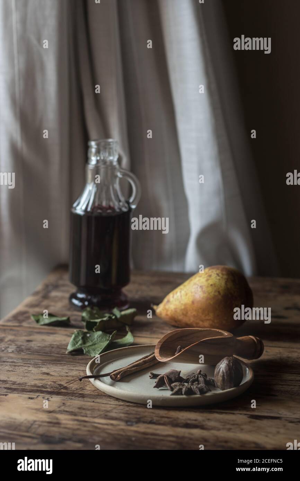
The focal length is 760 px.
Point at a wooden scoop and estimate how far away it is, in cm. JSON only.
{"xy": [205, 346], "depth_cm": 66.2}
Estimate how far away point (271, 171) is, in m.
1.076
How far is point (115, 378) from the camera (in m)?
0.643
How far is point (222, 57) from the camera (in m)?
1.009
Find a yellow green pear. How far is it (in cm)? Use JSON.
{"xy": [207, 300], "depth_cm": 73.8}
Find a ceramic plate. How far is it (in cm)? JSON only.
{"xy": [146, 384], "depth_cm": 64.0}
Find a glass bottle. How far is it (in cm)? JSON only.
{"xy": [102, 230], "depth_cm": 81.3}
